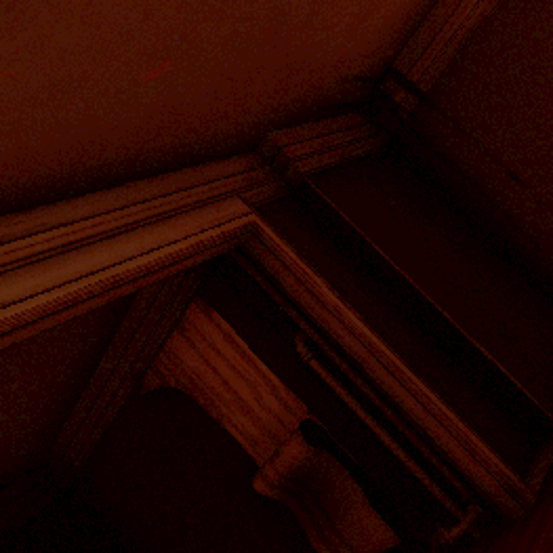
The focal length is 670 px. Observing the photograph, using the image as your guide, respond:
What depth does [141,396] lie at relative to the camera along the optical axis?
759 centimetres

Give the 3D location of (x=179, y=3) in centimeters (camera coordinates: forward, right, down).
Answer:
(405, -57, -162)

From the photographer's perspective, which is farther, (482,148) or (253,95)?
(482,148)

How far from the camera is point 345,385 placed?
5.96 m

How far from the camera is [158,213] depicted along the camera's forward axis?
5.14 m

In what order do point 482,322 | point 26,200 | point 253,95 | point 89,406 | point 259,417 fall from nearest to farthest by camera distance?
point 26,200
point 253,95
point 482,322
point 259,417
point 89,406

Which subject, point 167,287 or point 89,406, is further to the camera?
point 89,406

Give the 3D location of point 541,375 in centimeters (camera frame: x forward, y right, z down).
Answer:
(610, 244, 91)

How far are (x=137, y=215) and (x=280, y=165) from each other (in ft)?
6.07

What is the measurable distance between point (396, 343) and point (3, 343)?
314cm

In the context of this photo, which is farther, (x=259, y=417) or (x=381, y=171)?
(x=381, y=171)

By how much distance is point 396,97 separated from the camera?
24.6ft

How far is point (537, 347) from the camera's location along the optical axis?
6411 millimetres

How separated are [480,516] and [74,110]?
4.25 m

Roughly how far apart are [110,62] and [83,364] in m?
4.27

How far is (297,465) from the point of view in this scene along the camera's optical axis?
6.24 metres

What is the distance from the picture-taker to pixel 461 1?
690 centimetres

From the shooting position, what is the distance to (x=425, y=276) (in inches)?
247

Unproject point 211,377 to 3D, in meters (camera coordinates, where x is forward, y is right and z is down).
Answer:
(6.92, -0.66, 1.05)

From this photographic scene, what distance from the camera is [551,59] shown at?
6.69 metres

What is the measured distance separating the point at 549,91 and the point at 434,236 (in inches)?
72.4

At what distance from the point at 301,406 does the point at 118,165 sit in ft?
9.39

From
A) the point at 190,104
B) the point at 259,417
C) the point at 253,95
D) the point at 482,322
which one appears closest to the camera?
the point at 190,104
